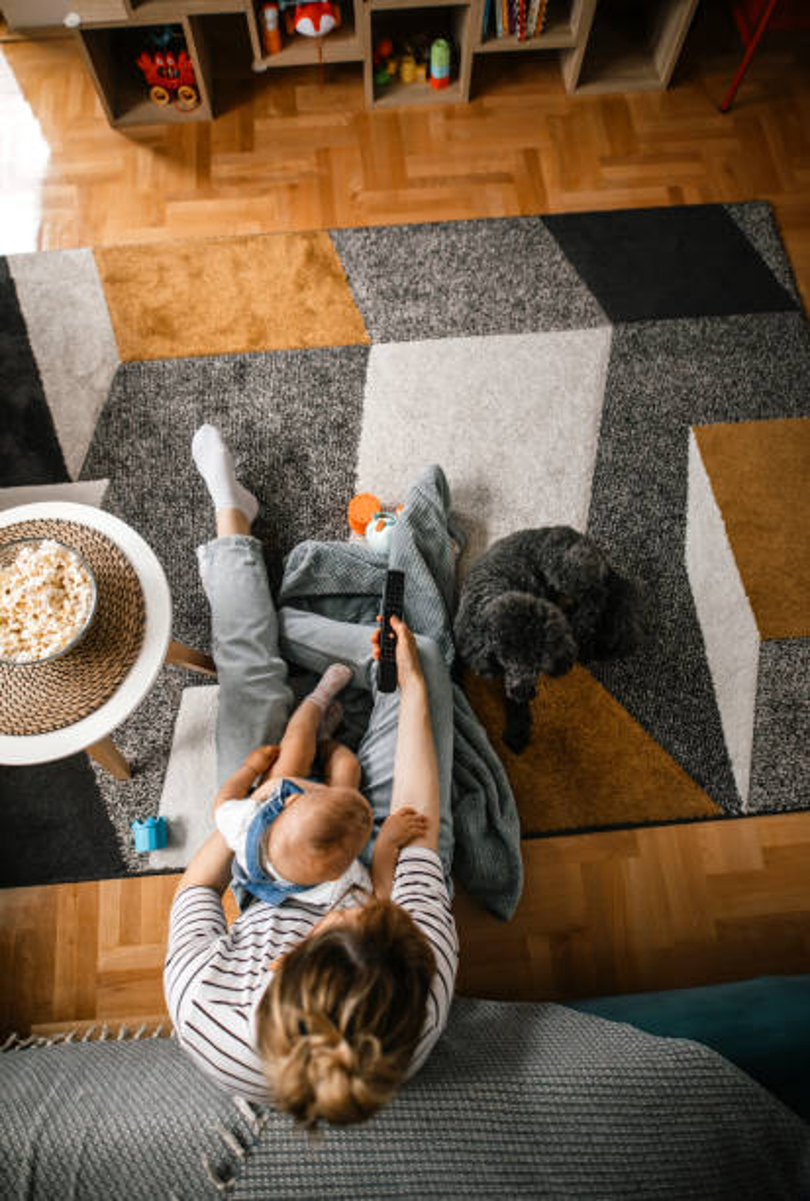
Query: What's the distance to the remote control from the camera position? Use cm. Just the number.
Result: 129
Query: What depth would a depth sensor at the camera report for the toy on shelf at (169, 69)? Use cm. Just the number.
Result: 174
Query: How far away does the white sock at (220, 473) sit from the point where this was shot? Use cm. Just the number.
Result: 148
